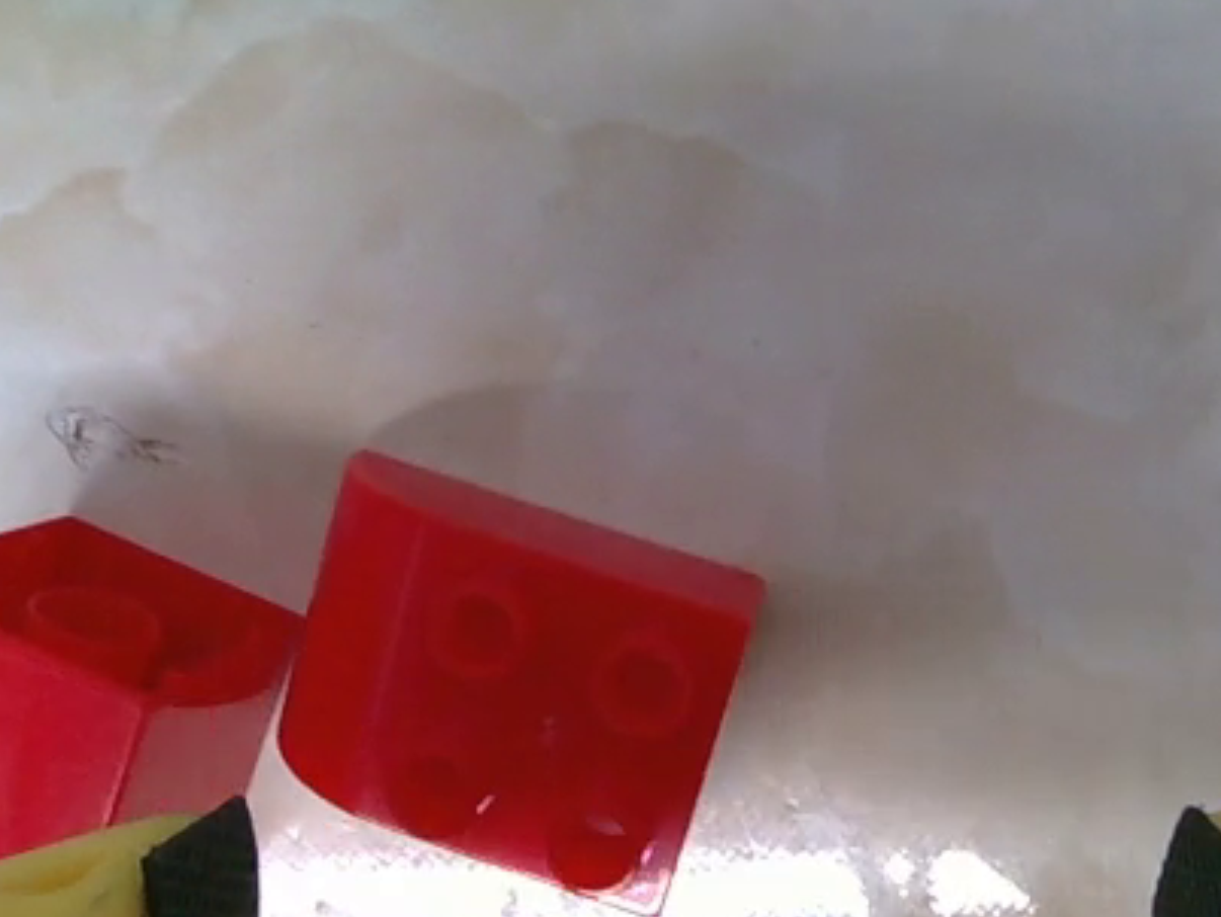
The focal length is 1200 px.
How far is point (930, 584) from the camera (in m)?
0.128
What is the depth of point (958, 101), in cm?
12.3
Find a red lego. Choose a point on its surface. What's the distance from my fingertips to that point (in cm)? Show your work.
Where the fingertips would meet: pixel (704, 874), depth ≈ 9.3 cm
Red lego: pixel (517, 669), depth ≈ 11.4 cm
Ahead = object depth - fingertip depth = 11.4 - 9.3 = 2.1 cm
Right of the fingertips ≈ -1.8 cm
Down from the fingertips ≈ -1.2 cm
Straight-line distance = sqrt(ahead^2 + right^2 + down^2) = sqrt(2.1^2 + (-1.8)^2 + (-1.2)^2) = 3.0 cm
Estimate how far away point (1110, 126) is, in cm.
12.2
